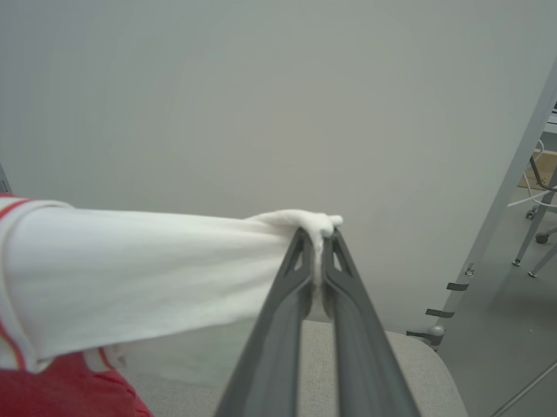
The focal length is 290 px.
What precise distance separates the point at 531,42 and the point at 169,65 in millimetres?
616

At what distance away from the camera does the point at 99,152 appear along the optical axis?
0.689 meters

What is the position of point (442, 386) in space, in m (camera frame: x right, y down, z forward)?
(0.281, 0.308, 0.456)

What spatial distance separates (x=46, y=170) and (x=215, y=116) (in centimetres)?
49.7

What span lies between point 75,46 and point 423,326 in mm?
1017

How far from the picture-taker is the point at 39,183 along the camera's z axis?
2.565 feet

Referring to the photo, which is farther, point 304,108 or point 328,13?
point 304,108

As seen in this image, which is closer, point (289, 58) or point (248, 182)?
point (289, 58)

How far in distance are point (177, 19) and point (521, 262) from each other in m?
2.032

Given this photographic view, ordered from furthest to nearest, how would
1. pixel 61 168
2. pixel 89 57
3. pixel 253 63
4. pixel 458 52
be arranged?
pixel 61 168, pixel 89 57, pixel 253 63, pixel 458 52

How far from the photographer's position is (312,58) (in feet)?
1.594

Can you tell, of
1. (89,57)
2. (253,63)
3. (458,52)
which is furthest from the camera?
(89,57)

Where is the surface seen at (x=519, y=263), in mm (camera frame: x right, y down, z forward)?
(1420, 329, 1514)

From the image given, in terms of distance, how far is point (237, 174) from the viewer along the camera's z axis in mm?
631

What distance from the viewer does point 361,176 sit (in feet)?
1.854

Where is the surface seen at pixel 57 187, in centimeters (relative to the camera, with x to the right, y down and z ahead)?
(-56.6, -5.4, 77.3)

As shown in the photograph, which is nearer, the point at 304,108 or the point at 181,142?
the point at 304,108

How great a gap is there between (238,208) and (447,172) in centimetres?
45.3

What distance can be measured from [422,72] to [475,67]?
83 millimetres

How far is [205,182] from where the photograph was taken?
66.1cm

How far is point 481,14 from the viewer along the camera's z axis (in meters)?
0.387

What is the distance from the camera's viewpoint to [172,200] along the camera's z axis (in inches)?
27.76

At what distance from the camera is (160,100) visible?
1.946 feet
